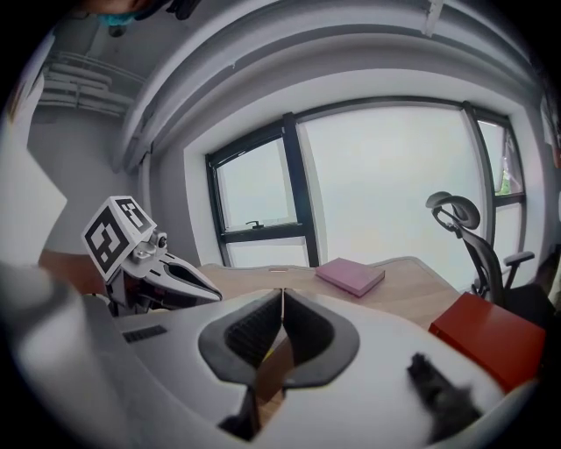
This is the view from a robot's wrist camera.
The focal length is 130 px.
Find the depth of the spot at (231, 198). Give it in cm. It's 125.4 centimetres away.
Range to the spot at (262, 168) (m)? 1.084 metres.
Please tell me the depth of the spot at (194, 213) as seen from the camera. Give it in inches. 41.5 inches, roughly.
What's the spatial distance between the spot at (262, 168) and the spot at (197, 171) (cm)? I'd say 65.7 centimetres.
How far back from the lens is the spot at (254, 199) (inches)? I'd estimate 45.7 inches.
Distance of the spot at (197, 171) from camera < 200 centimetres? Yes.
